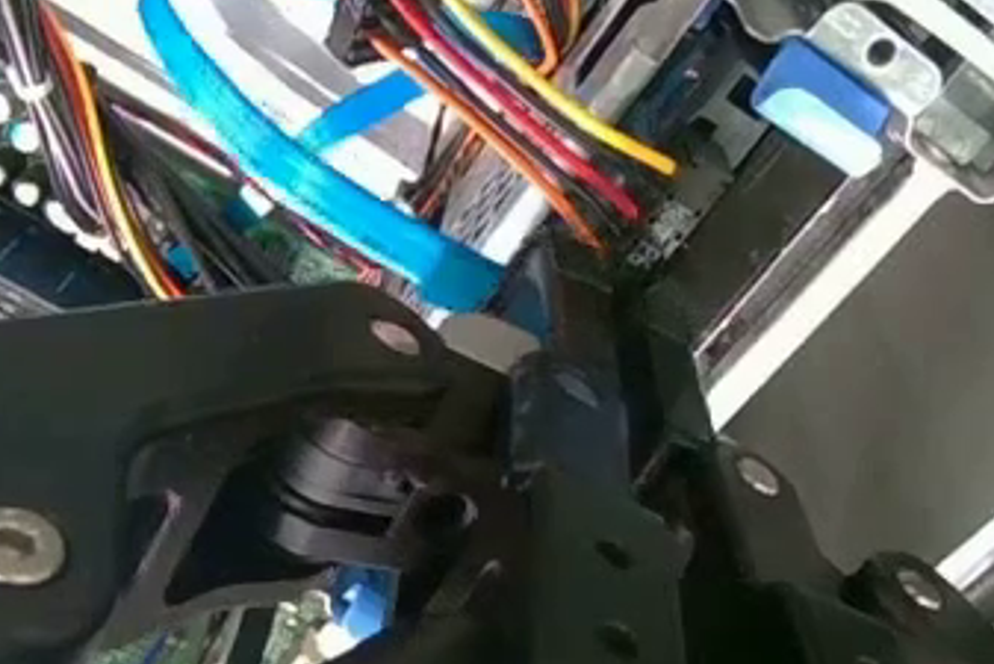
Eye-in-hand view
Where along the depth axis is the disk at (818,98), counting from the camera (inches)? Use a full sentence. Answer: The range from the camera to the disk at (818,98) is 5.5 inches.
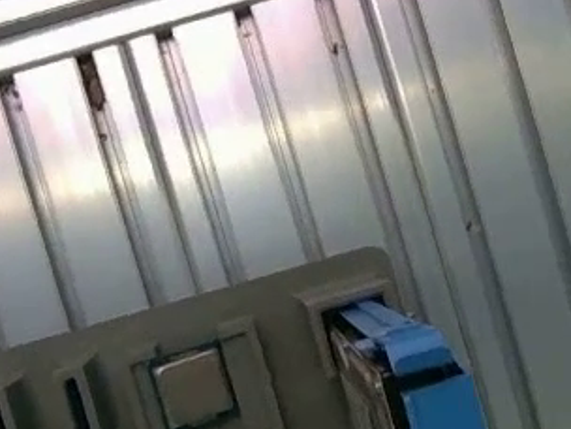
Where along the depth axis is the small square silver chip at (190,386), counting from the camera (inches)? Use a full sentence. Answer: The range from the camera to the small square silver chip at (190,386) is 13.6 inches.
